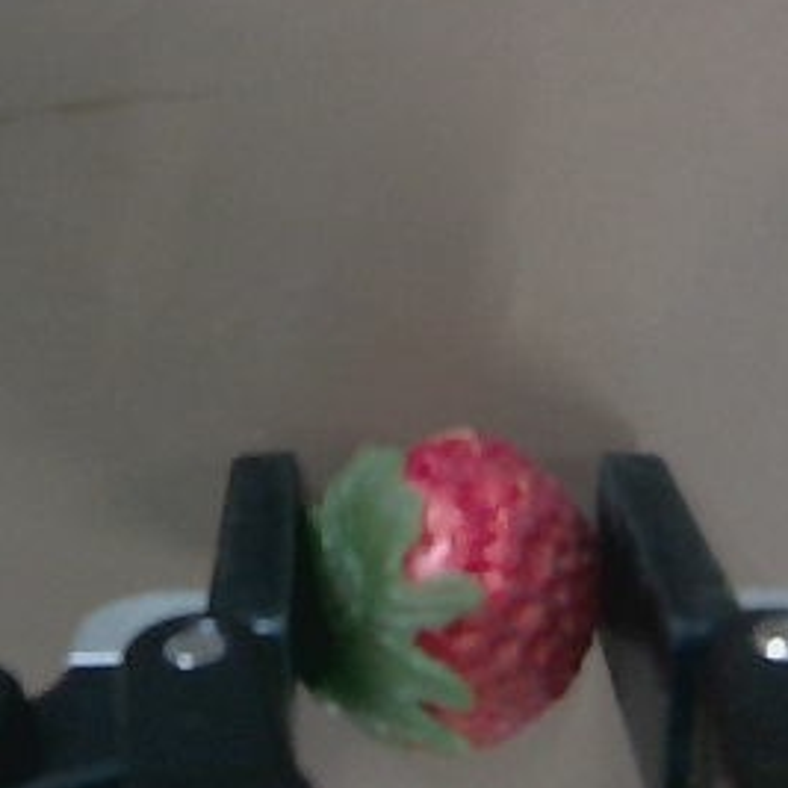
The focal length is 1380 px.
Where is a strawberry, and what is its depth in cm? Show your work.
Pixel: (455, 553)
Endpoints: (453, 432), (453, 748)
Size in the image = 748 - 432 = 316 px
Real size ≈ 3.2 cm
Distance from the camera = focal length × real size / size in the image = 1380 × 3.2 / 316 = 14.0 cm
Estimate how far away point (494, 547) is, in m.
0.136
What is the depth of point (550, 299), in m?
0.148
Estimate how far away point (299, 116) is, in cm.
14.3
